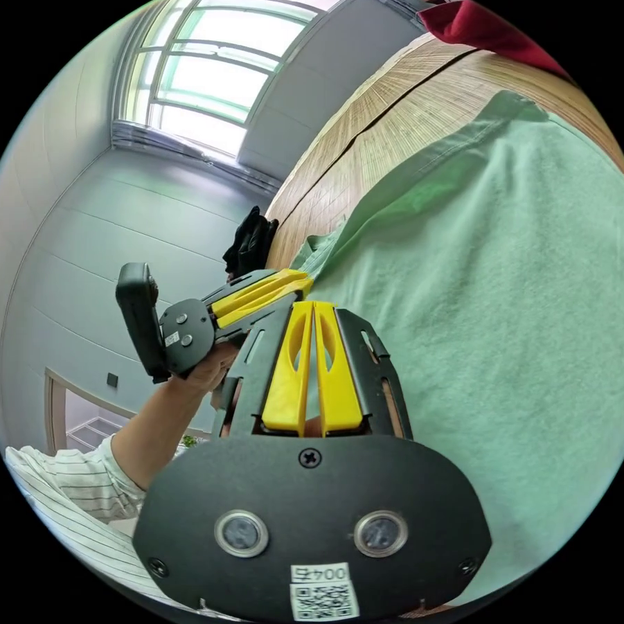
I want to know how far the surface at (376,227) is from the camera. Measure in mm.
236 mm

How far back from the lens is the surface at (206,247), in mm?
2006 mm

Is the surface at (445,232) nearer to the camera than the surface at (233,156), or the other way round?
The surface at (445,232)

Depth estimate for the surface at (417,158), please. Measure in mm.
160 mm

